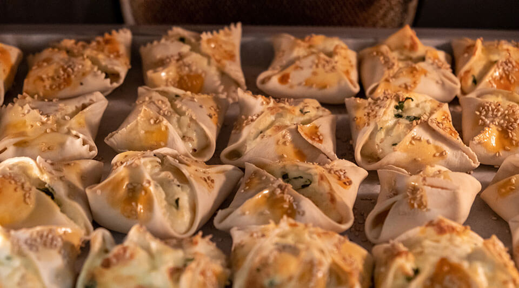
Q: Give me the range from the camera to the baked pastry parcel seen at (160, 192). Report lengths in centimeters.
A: 41.5 centimeters
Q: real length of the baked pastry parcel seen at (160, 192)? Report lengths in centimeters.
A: 9.0 centimeters
